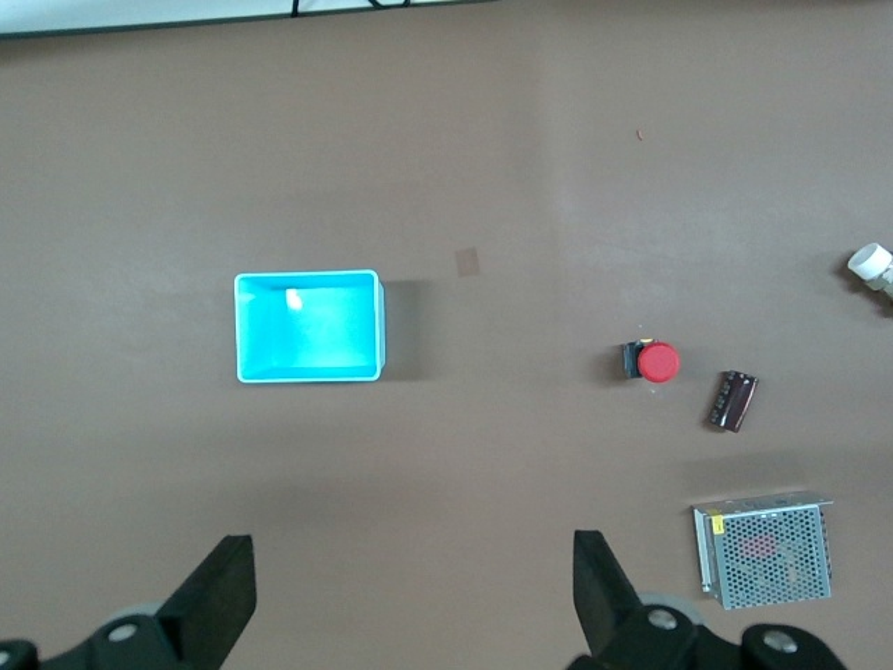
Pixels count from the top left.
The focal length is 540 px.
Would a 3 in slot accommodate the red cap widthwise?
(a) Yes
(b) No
(a) Yes
